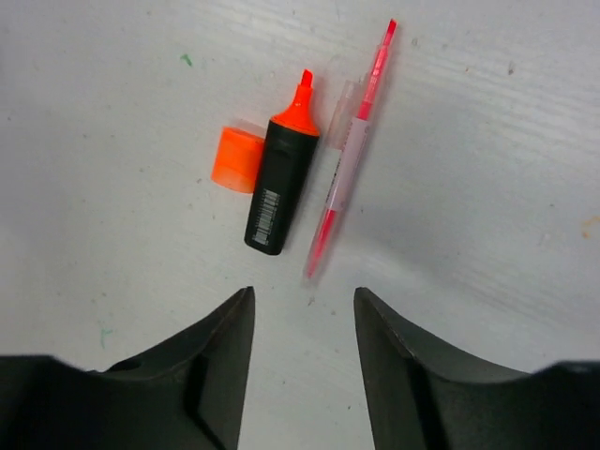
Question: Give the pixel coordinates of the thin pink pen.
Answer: (354, 150)

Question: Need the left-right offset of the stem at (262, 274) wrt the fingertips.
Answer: no stem in view

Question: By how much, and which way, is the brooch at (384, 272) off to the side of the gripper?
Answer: no brooch in this image

